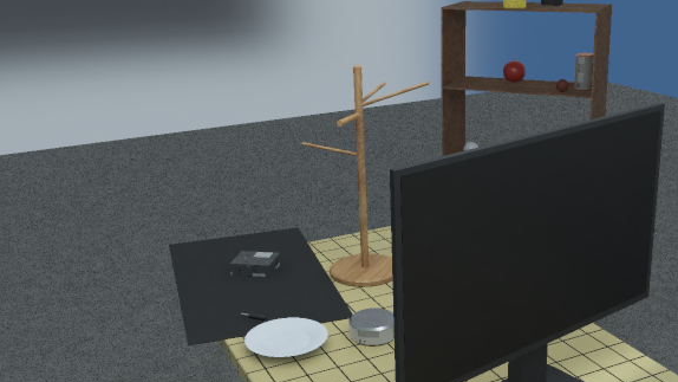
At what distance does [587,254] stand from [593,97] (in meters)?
1.695

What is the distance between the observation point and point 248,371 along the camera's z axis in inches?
53.48

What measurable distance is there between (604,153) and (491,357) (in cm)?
32.5

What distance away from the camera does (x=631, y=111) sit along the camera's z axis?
115.6 cm

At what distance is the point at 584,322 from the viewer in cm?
120.7

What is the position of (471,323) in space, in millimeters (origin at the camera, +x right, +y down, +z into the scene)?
(172, 172, 1064)

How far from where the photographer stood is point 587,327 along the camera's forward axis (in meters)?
1.438

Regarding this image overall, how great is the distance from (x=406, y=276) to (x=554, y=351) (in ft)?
1.653

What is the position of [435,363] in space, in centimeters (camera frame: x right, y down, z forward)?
(12.2, 21.9, 104.2)

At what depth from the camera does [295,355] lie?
137.0 cm

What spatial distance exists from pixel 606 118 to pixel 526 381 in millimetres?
390

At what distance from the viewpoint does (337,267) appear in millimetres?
1713

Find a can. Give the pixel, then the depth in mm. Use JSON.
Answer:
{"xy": [372, 327], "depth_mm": 1409}

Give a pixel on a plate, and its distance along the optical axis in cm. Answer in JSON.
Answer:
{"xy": [286, 337], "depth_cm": 145.3}

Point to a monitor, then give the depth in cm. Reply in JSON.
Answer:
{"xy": [521, 272], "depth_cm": 109.7}

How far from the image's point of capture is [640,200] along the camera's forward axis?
47.93 inches

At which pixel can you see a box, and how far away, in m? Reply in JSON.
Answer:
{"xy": [255, 264], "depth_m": 1.717}

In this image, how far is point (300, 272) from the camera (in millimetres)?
1732
